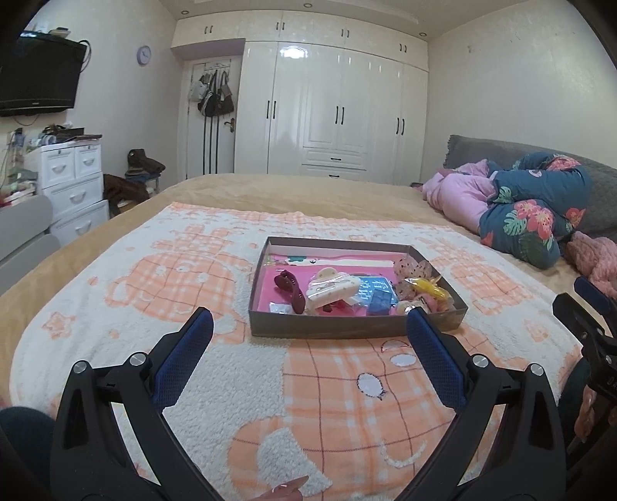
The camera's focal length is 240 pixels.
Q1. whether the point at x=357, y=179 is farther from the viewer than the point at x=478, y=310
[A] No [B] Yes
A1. B

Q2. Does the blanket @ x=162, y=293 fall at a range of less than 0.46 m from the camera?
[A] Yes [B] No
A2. A

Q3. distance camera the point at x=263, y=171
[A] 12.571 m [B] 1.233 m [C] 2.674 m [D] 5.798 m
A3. C

